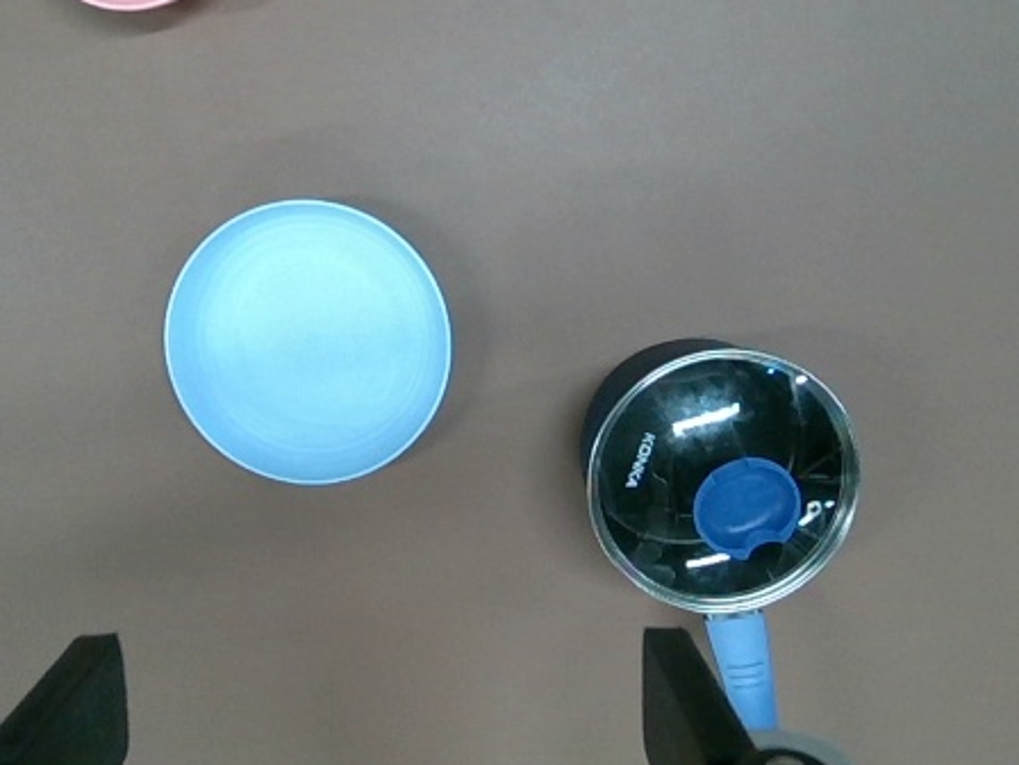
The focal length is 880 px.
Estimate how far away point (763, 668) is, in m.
0.594
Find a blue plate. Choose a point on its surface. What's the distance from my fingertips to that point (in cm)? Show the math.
Where the fingertips would meet: at (384, 647), depth ≈ 16.4 cm
Blue plate: at (308, 342), depth ≈ 62.6 cm
Ahead = object depth - fingertip depth = 62.6 - 16.4 = 46.2 cm
Right of the fingertips ≈ -8.4 cm
Down from the fingertips ≈ -4.9 cm
Total distance = √(ahead² + right² + down²) = √(46.2² + (-8.4)² + (-4.9)²) = 47.2 cm
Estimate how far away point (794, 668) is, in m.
0.656
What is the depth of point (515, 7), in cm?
59.0
